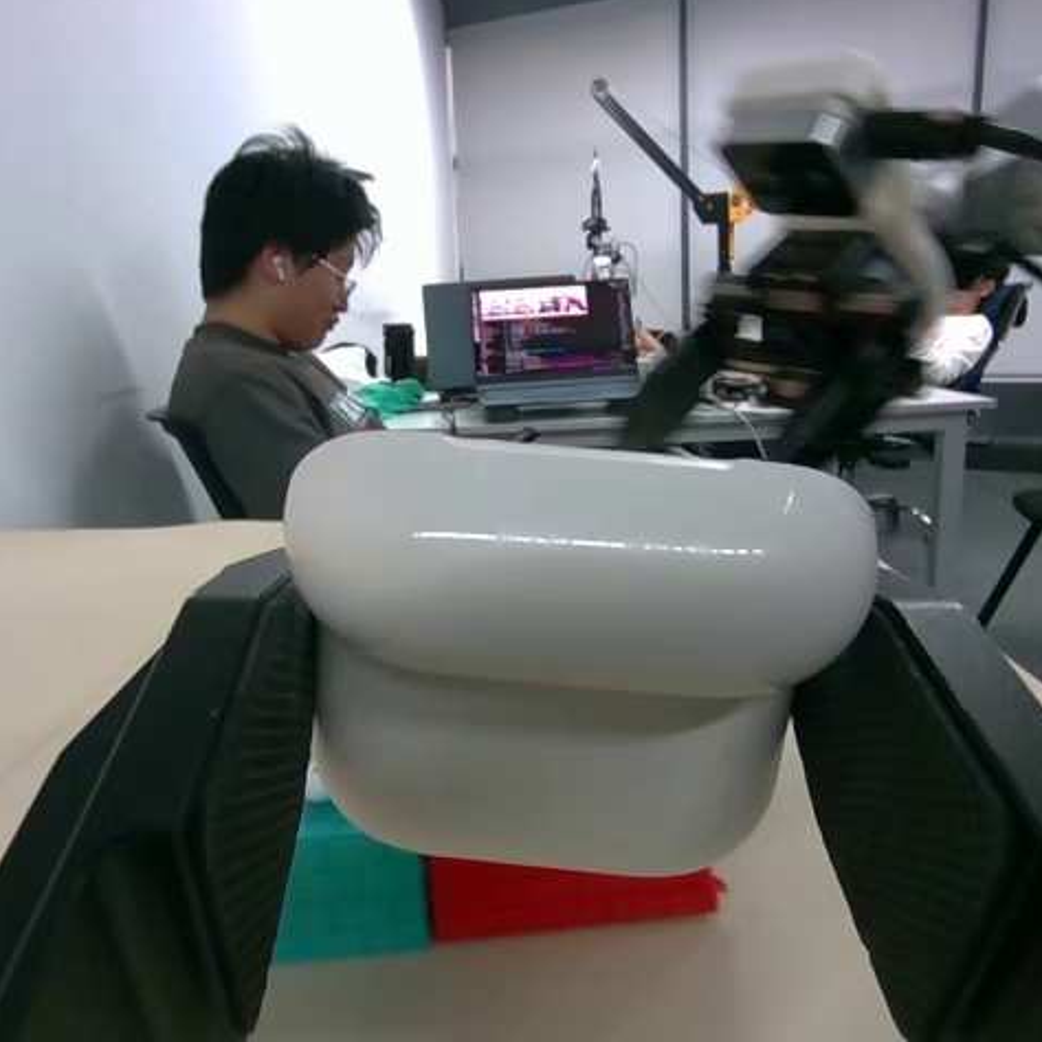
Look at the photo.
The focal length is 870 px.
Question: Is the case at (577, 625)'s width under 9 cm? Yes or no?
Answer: Yes

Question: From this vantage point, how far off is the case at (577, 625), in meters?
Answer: Around 0.074 m.

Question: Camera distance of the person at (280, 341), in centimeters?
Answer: The depth is 110.1 cm.

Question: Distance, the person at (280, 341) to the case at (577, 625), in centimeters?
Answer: approx 108.5 cm

